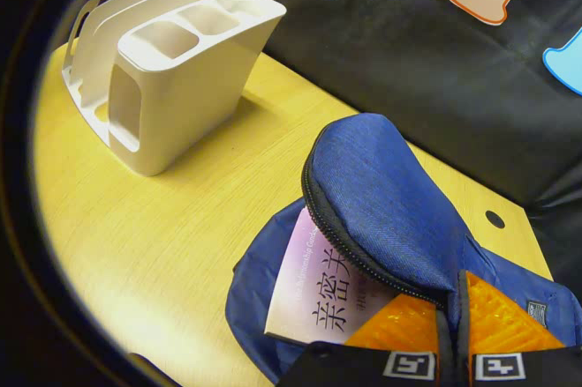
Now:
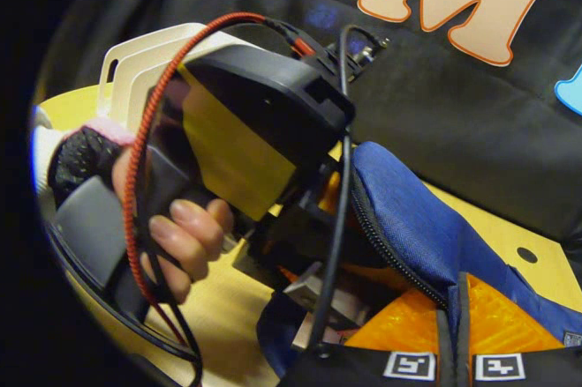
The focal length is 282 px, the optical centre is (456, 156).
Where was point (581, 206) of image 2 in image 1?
[549, 174]
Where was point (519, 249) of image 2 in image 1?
[487, 213]
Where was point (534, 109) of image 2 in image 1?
[518, 72]
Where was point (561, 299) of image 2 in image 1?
[526, 263]
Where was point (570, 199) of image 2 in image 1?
[539, 166]
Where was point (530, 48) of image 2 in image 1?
[525, 11]
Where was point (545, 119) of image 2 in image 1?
[527, 83]
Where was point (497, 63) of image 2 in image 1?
[489, 21]
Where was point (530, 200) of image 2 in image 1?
[500, 163]
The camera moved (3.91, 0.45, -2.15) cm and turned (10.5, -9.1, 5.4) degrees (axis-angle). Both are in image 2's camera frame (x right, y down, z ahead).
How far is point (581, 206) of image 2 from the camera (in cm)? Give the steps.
Same point in image 1: (549, 174)
Lens distortion: too large to triangulate
Depth by eye ≈ 66.0 cm
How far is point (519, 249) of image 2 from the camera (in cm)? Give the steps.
Same point in image 1: (487, 213)
Lens distortion: too large to triangulate
Depth by eye ≈ 54.4 cm
